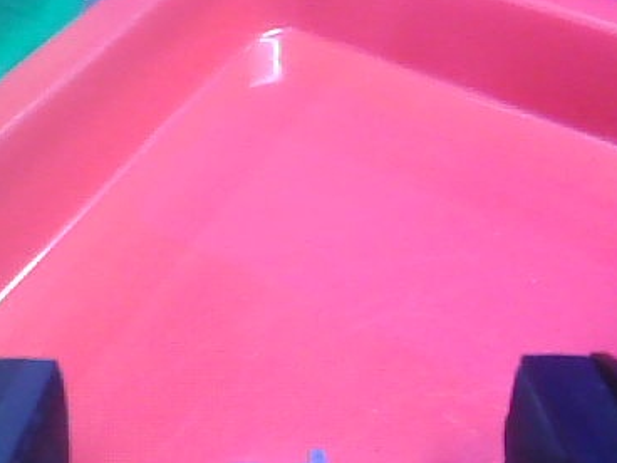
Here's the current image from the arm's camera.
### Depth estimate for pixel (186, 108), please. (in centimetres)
~22.2 cm

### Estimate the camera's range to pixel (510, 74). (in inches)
~8.8 in

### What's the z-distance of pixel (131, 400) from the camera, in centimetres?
~17.3 cm

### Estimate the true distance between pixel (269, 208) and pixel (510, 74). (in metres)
~0.077 m

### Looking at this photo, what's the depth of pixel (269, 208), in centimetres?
~20.6 cm

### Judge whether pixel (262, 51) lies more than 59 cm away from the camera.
no

